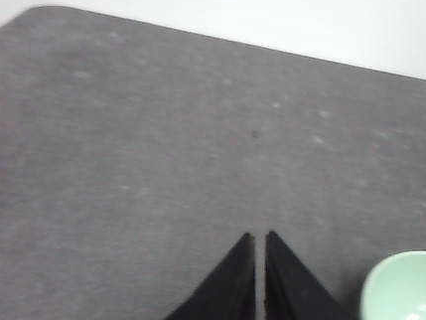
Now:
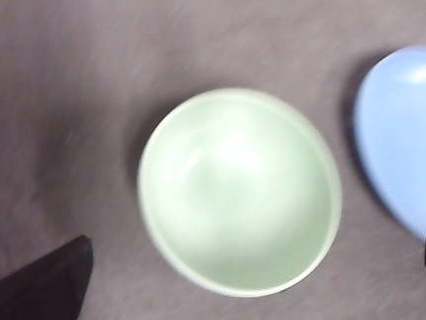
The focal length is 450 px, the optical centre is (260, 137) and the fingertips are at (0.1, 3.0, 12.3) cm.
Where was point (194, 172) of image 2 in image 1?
out of view
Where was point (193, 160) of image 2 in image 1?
out of view
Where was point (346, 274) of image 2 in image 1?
out of view
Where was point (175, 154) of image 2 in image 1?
[393, 302]
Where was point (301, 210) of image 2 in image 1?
out of view
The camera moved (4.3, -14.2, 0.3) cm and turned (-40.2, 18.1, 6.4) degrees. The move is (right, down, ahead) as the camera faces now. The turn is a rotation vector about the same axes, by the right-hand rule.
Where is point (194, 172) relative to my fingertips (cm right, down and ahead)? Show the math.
Same point in image 1: out of view, so can't triangulate
Estimated depth ≈ 33.1 cm
Right of the camera = (x - centre x) × depth / focal length = (194 - 260) × 33.1 / 450 = -4.9 cm
Down from the camera = (y - centre y) × depth / focal length = (172 - 137) × 33.1 / 450 = 2.6 cm
Offset = (right, down, depth) - fingertips = (-4.9, 2.6, 33.1) - (0.1, 3.0, 12.3) = (-5.0, -0.4, 20.8) cm
Between the fingers? no
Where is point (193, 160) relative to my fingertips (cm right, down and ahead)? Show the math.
Same point in image 1: out of view, so can't triangulate
Estimated depth ≈ 33.0 cm
Right of the camera = (x - centre x) × depth / focal length = (193 - 260) × 33.0 / 450 = -4.9 cm
Down from the camera = (y - centre y) × depth / focal length = (160 - 137) × 33.0 / 450 = 1.7 cm
Offset = (right, down, depth) - fingertips = (-4.9, 1.7, 33.0) - (0.1, 3.0, 12.3) = (-5.0, -1.3, 20.7) cm
Between the fingers? no
